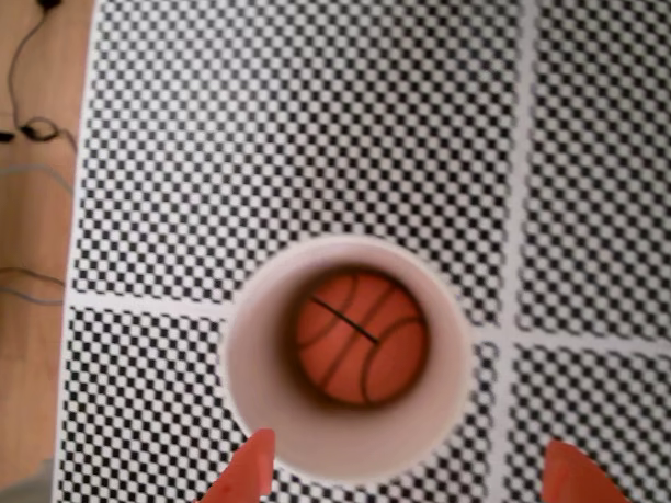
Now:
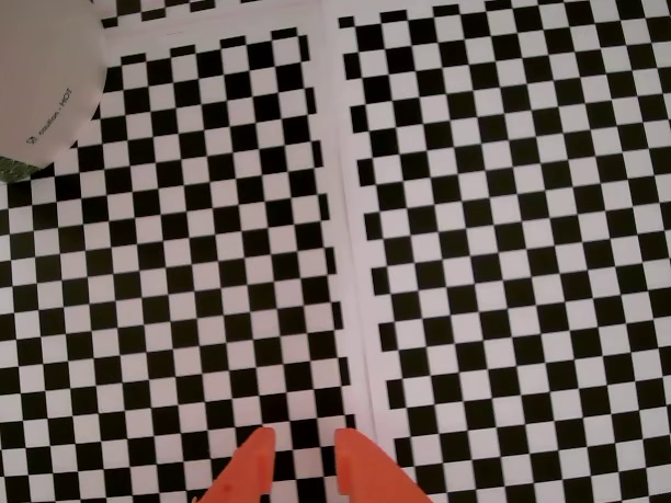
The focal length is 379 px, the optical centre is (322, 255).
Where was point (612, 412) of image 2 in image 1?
out of view
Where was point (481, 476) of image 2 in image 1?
out of view
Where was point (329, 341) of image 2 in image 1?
[479, 478]
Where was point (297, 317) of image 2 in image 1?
[467, 465]
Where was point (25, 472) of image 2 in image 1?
[341, 501]
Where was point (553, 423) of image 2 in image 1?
out of view
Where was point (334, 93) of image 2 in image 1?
[500, 375]
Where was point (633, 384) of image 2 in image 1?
out of view
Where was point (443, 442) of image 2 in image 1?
out of view
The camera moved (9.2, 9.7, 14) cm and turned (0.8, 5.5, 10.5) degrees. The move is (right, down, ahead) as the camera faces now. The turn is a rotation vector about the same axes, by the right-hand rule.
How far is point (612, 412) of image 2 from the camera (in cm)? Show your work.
In image 1: out of view, so can't triangulate
Depth: about 9.0 cm
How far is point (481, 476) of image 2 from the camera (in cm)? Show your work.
In image 1: out of view, so can't triangulate
Depth: about 9.0 cm
